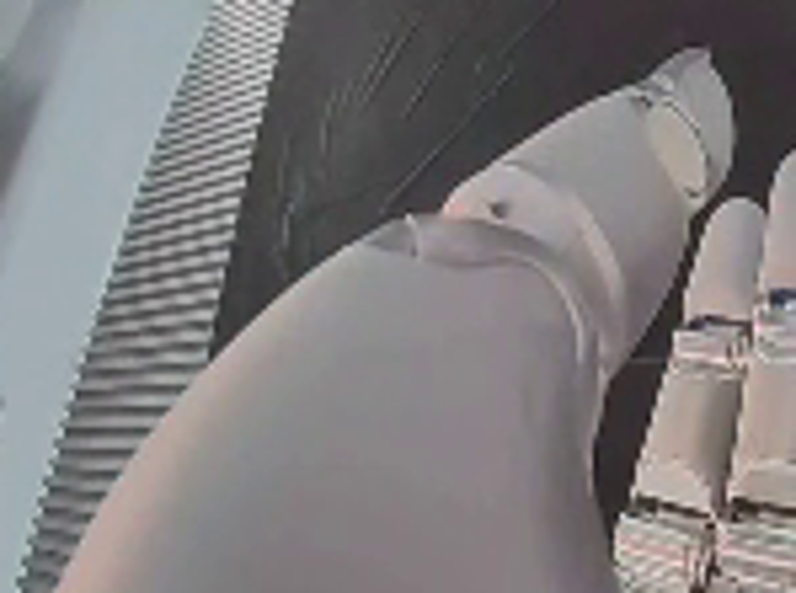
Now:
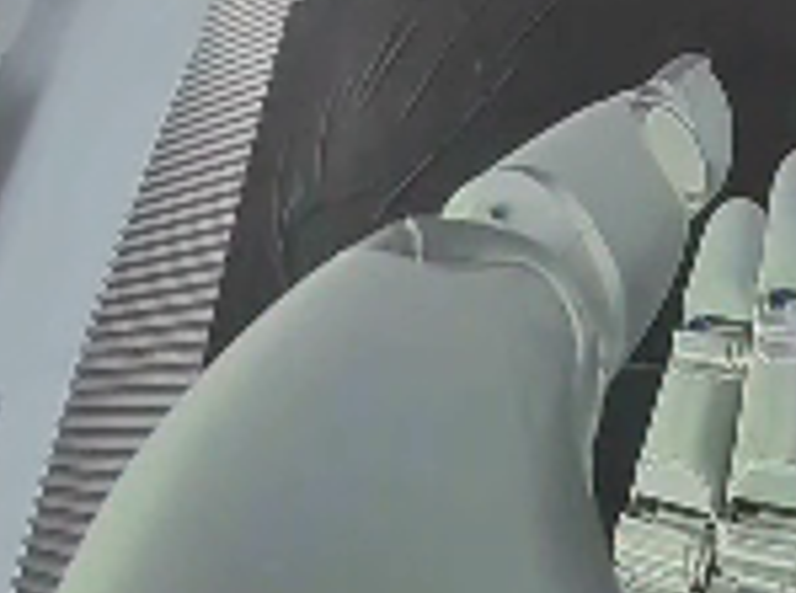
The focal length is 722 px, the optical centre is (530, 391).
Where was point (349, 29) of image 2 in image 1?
[351, 29]
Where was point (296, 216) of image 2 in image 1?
[299, 215]
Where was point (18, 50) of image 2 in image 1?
[19, 54]
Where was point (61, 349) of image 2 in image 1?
[64, 351]
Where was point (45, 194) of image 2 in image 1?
[47, 197]
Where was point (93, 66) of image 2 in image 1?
[94, 68]
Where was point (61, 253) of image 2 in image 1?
[64, 255]
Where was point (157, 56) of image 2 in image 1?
[159, 57]
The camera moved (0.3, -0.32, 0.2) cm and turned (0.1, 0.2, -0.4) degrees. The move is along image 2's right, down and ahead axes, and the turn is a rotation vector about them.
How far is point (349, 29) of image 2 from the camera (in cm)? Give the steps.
Same point in image 1: (351, 29)
Lens distortion: too large to triangulate
Estimated depth ≈ 120.6 cm
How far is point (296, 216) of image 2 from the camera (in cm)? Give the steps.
Same point in image 1: (299, 215)
Lens distortion: too large to triangulate
Estimated depth ≈ 110.0 cm
